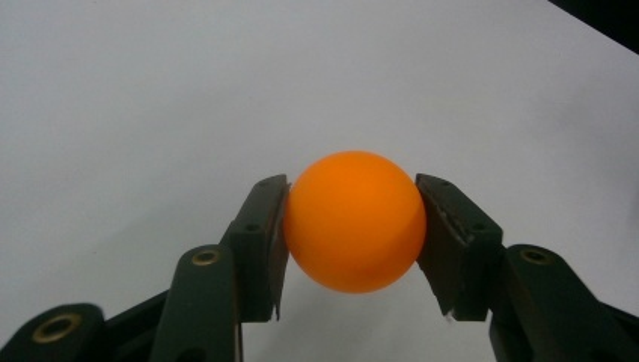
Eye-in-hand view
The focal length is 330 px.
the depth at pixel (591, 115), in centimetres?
Around 27.4 centimetres.
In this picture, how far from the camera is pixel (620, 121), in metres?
Looks like 0.277 metres.
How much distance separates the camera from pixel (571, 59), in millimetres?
Around 313 millimetres.
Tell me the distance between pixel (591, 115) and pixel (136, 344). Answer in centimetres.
Around 35.0 centimetres, point to point.
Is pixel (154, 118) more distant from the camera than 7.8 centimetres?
Yep
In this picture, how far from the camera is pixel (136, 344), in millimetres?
It's roughly 61 millimetres from the lens.
